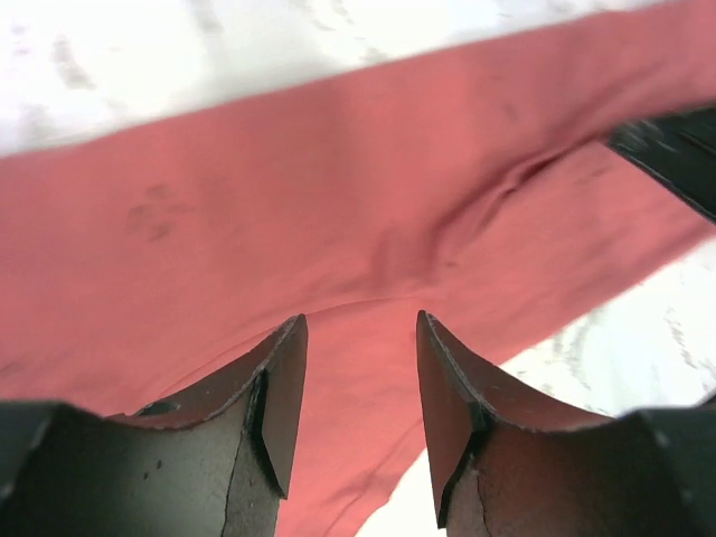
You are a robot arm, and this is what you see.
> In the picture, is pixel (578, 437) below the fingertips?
yes
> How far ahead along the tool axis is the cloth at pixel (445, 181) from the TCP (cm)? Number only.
15.9
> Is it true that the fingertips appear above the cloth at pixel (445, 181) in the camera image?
no
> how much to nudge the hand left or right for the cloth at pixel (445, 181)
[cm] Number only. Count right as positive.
5.8
